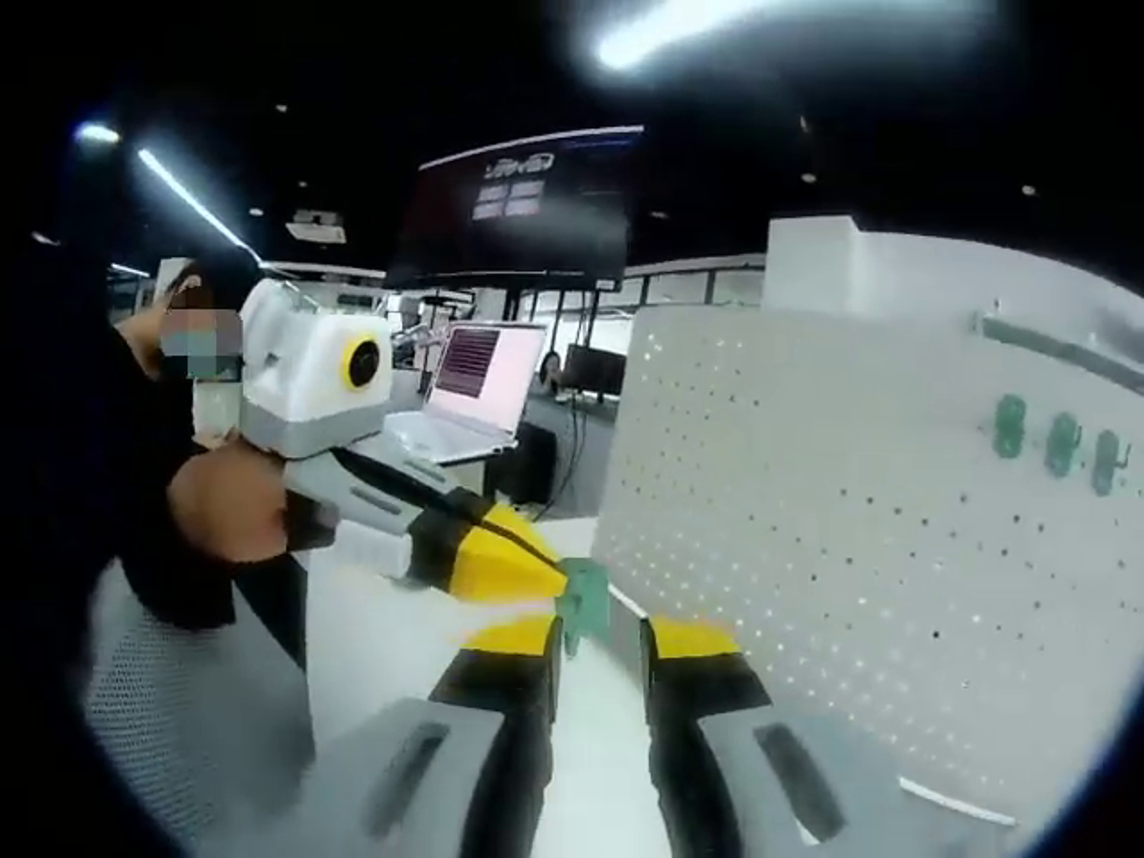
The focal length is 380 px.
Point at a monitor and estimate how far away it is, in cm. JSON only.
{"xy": [487, 365], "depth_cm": 78.7}
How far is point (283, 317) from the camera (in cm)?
11.7
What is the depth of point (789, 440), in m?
0.293
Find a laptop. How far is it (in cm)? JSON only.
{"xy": [467, 420], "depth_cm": 78.9}
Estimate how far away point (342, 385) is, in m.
0.137
